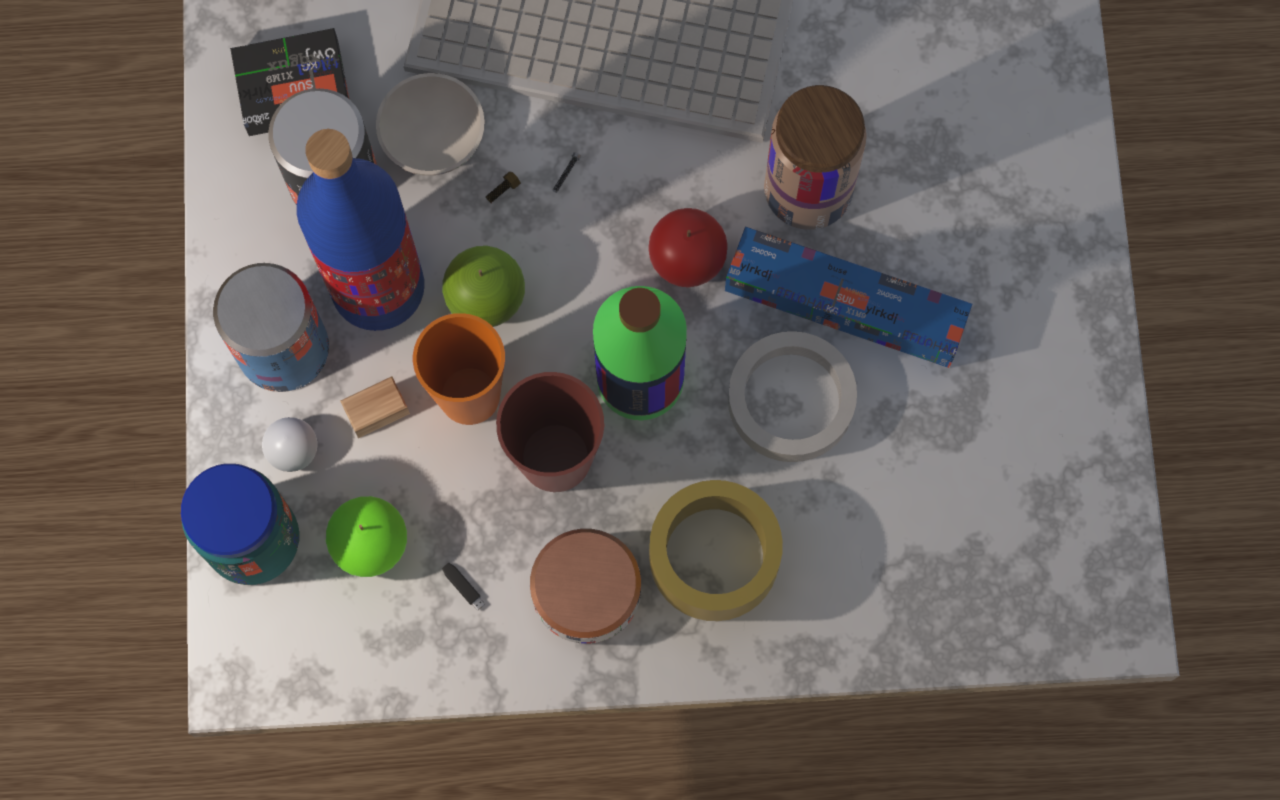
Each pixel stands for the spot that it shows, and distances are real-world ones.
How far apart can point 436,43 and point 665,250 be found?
0.269 m

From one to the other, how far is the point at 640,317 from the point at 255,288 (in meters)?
0.305

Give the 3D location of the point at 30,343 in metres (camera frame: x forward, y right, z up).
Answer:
(2.583, -0.682, 0.063)

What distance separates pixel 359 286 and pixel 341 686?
30.8 centimetres

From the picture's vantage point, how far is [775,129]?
1758mm

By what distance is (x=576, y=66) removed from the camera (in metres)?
1.890

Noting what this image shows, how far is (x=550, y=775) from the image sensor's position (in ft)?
8.060

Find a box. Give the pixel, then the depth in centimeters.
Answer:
(284, 73), 187.6 centimeters

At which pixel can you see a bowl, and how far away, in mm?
[430, 124], 1889 mm

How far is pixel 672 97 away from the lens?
1880 millimetres

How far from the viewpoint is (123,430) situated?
255.6 centimetres

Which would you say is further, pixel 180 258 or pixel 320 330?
pixel 180 258

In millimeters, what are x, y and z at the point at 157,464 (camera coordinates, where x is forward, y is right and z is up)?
(2546, -532, -71)

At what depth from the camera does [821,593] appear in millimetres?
1791

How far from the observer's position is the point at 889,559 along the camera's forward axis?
1.798 metres

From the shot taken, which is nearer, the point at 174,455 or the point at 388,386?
the point at 388,386

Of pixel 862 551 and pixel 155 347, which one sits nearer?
pixel 862 551

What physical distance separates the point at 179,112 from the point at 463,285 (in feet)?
3.192

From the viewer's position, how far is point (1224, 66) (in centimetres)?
266.5
